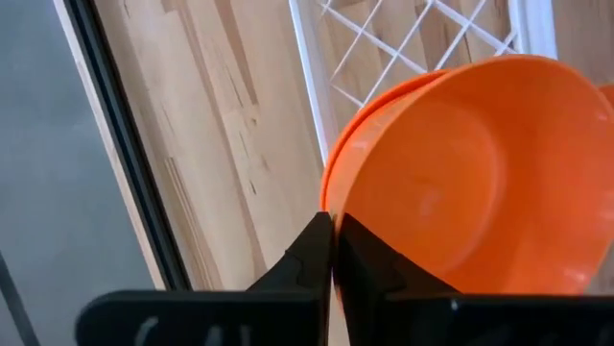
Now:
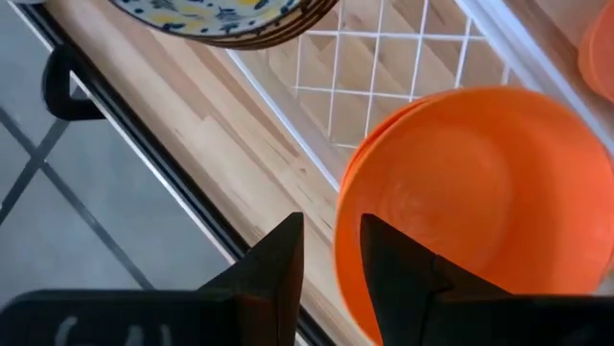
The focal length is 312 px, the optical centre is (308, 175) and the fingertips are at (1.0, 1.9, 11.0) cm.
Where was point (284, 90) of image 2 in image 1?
[311, 4]
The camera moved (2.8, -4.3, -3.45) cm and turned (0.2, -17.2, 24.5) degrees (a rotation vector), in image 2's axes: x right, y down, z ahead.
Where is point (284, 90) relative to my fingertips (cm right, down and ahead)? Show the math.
Same point in image 1: (311, 4)
Lens distortion: small
Corrected for the turn = (311, 4) rotated by (-0.2, 17.2, -24.5) degrees = (331, -2)
Shift in y = -2 − 90 = -92 px
Pixels from centre = -2 − 175 = -177 px
Depth = (focal length × move down − pixels from centre × move ahead) / shift = (312 × (-4.3) − (-177) × (-3.45)) / (-92) = (-1341.6 − 610.65) / (-92) = -1952.25 / (-92) = 21.2 cm
Right of the camera = (x − centre x) × depth / focal length = (284 − 308) × 21.2 / 312 = -1.6 cm
Down from the camera = (y − centre y) × depth / focal length = (90 − 175) × 21.2 / 312 = -5.8 cm
Offset = (right, down, depth) − fingertips = (-1.6, -5.8, 21.2) − (1.0, 1.9, 11.0) = (-2.6, -7.7, 10.2) cm
Would closing now pinch that exact spot? no
